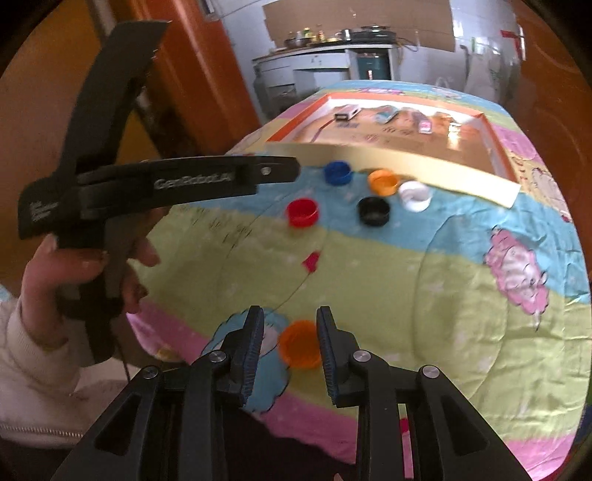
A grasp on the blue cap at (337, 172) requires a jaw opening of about 1.2 inches.
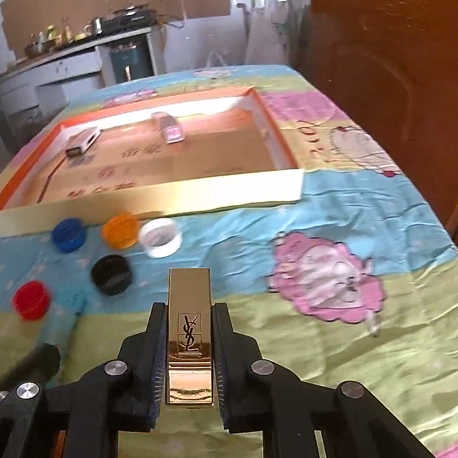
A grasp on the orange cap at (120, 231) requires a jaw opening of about 1.2 inches.
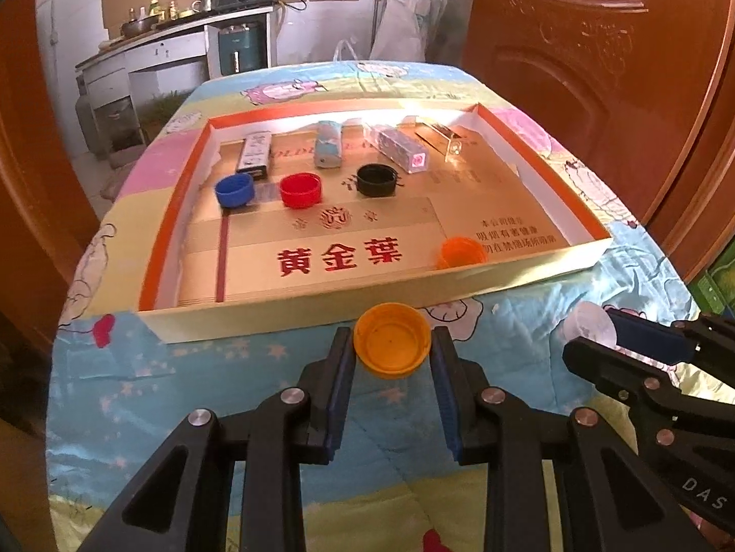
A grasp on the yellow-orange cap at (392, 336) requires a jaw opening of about 1.2 inches.
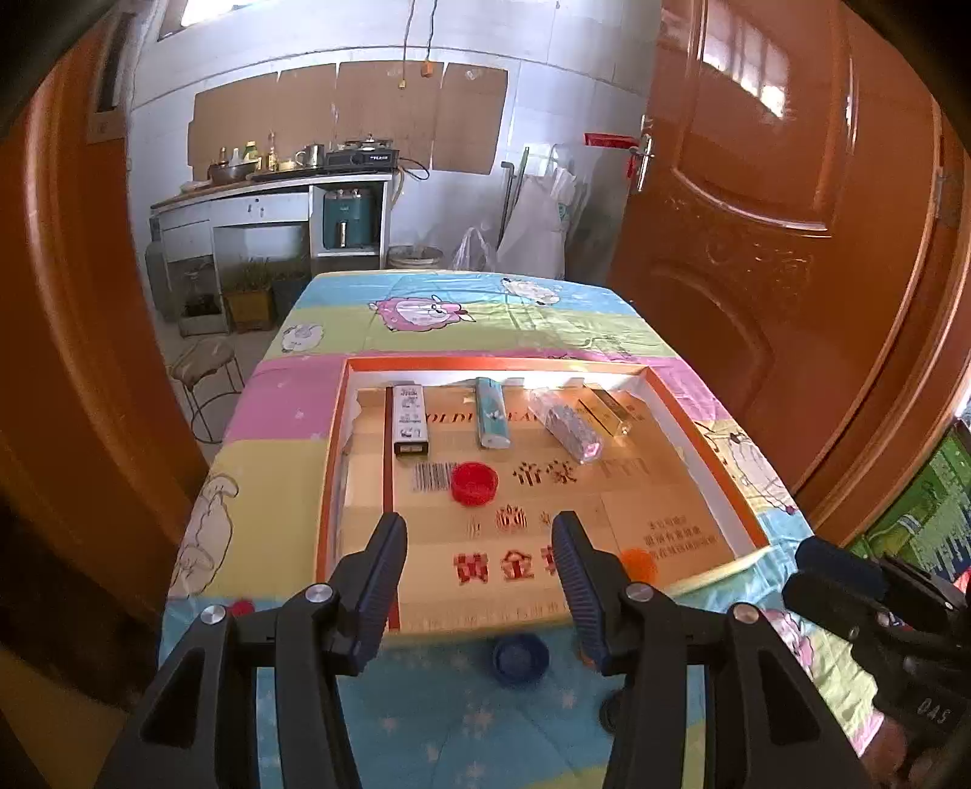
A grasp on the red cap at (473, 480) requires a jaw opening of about 1.2 inches.
